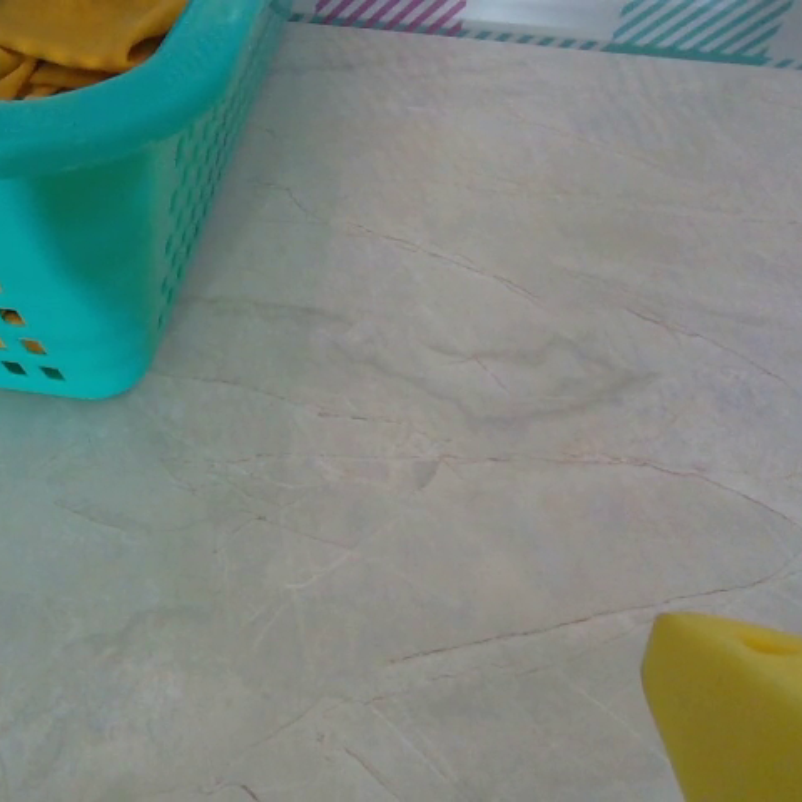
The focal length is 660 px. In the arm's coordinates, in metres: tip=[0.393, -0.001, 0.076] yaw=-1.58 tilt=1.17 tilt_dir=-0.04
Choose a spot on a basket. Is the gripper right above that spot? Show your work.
Basket: pixel (4, 234)
Going straight down, the gripper lands at: (299, 753)
Error right in the picture: about -0.055 m
Error up in the picture: about 0.062 m
Picture right, in the arm's axes = (cos(yaw), sin(yaw)) = (cos(-1.58), sin(-1.58)) = (-0.009, -1.000)
Picture up, in the arm's axes = (-sin(yaw), cos(yaw)) = (1.000, -0.009)
Move = error right * picture right + error up * picture up = -0.055 * (-0.009, -1.000) + 0.062 * (1.000, -0.009) = (0.062, 0.054) m
New position = tip + move = (0.393, -0.001) + (0.062, 0.054) = (0.455, 0.053) m
Length of the move = sqrt(0.062^2 + 0.054^2) = 0.082 m
Lined up (within 0.02 m)? 0.082 >= 0.02, so no
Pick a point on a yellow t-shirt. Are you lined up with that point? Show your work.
Yellow t-shirt: pixel (71, 34)
Going straight down, the gripper lands at: (299, 753)
Error right in the picture: about -0.072 m
Error up in the picture: about 0.174 m
Picture right, in the arm's axes = (cos(yaw), sin(yaw)) = (cos(-1.58), sin(-1.58)) = (-0.009, -1.000)
Picture up, in the arm's axes = (-sin(yaw), cos(yaw)) = (1.000, -0.009)
Move = error right * picture right + error up * picture up = -0.072 * (-0.009, -1.000) + 0.174 * (1.000, -0.009) = (0.175, 0.070) m
New position = tip + move = (0.393, -0.001) + (0.175, 0.070) = (0.568, 0.069) m
Length of the move = sqrt(0.175^2 + 0.070^2) = 0.188 m
Lined up (within 0.02 m)? 0.188 >= 0.02, so no
